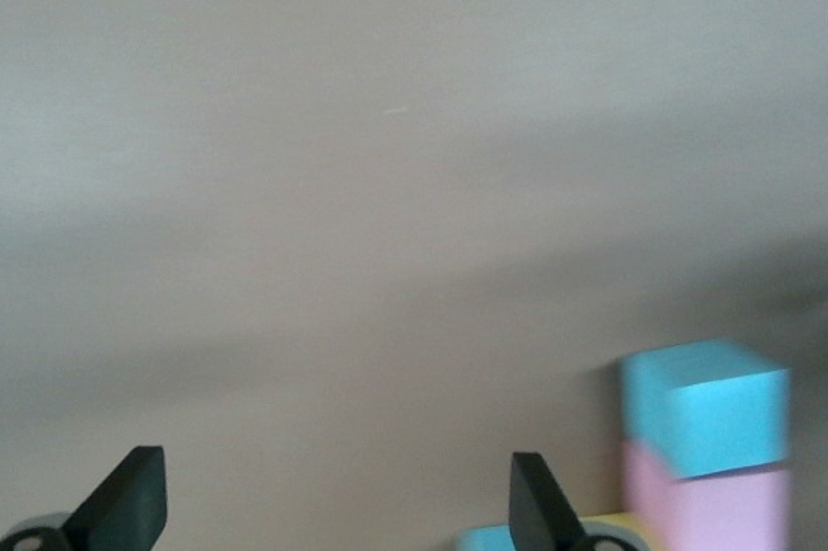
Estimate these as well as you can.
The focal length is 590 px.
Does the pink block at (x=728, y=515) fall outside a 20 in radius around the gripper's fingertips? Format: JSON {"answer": false}
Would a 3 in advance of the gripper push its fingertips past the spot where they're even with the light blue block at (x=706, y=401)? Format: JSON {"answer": false}
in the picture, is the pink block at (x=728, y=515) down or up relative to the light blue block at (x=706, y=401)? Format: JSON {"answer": "down"}
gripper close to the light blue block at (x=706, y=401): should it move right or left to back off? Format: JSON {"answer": "left"}
